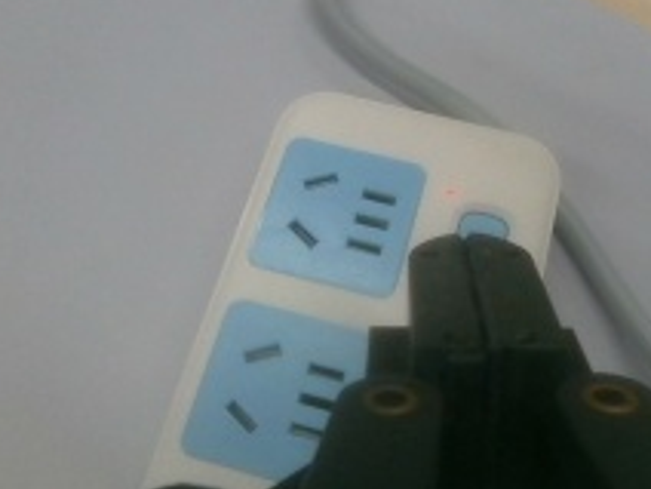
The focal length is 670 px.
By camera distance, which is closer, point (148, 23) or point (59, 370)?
point (59, 370)

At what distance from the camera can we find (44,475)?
0.172 meters

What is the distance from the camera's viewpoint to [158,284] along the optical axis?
0.614ft

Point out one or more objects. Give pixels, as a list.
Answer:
- small blue button (486, 226)

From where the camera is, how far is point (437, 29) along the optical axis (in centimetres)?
20.8

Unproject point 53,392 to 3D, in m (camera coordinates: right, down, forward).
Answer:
(-0.069, 0.038, 0.179)

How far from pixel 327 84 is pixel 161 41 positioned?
0.055 metres

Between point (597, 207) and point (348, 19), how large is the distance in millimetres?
93

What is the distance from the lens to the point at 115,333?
183 mm

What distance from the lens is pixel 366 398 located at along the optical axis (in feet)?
0.244

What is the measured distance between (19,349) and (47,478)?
1.36 inches

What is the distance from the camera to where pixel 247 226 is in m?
0.159

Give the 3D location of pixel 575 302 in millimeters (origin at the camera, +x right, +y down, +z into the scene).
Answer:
(67, 16, 173)

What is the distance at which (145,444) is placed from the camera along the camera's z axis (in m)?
0.172

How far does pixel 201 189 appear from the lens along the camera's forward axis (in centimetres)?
19.6

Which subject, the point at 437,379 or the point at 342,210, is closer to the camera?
the point at 437,379

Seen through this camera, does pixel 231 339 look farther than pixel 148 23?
No

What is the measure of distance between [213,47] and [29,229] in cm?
7.6
